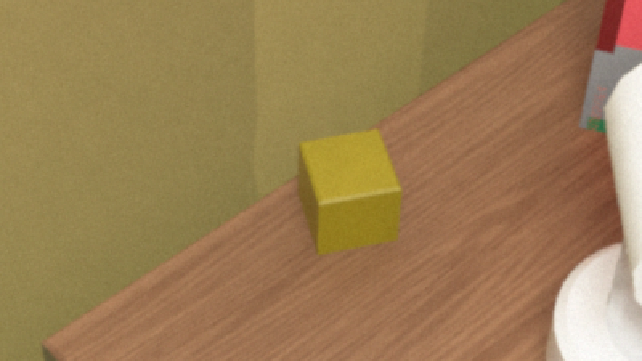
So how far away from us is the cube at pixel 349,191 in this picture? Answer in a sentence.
The distance from the camera to the cube at pixel 349,191 is 60.5 cm.
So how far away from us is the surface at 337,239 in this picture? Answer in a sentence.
The distance from the camera to the surface at 337,239 is 62.1 cm.
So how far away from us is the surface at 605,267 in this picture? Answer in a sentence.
The distance from the camera to the surface at 605,267 is 58.2 cm.
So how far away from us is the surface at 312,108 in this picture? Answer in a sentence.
The distance from the camera to the surface at 312,108 is 122.0 cm.
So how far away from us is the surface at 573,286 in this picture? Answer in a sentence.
The distance from the camera to the surface at 573,286 is 57.5 cm.
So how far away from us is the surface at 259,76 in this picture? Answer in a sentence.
The distance from the camera to the surface at 259,76 is 114.1 cm.
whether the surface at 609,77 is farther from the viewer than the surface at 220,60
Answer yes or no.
No.
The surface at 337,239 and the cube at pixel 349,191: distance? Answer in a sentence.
The distance from the surface at 337,239 to the cube at pixel 349,191 is 2.6 cm.
